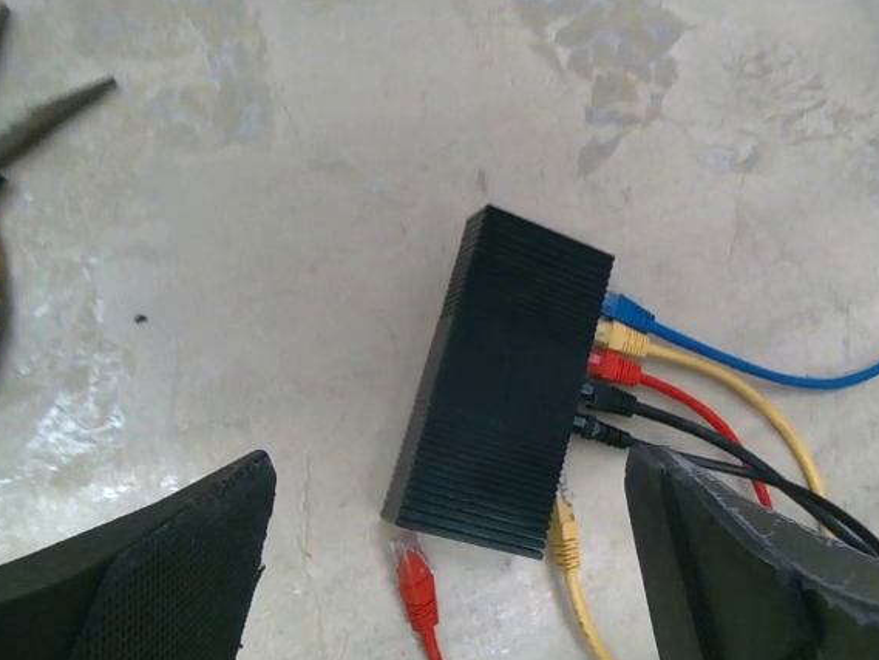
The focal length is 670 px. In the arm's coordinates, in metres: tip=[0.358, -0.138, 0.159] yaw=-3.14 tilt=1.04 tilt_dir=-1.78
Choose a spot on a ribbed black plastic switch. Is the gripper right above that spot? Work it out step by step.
Ribbed black plastic switch: at (479, 464)
Spot straight below the gripper: (362, 455)
Error right in the image ≈ 0.044 m
Error up in the image ≈ -0.004 m
Image right, in the arm's axes = (cos(yaw), sin(yaw)) = (cos(-3.14), sin(-3.14)) = (-1.000, -0.002)
Image up, in the arm's axes = (-sin(yaw), cos(yaw)) = (0.002, -1.000)
Move = error right × image right + error up × image up = 0.044 × (-1.000, -0.002) + (-0.004) × (0.002, -1.000) = (-0.044, 0.004) m
New position = tip + move = (0.358, -0.138) + (-0.044, 0.004) = (0.314, -0.134) m
Distance to move = √((-0.044)² + 0.004²) = 0.044 m
Lined up (within 0.02 m)? 0.044 ≥ 0.02, so no
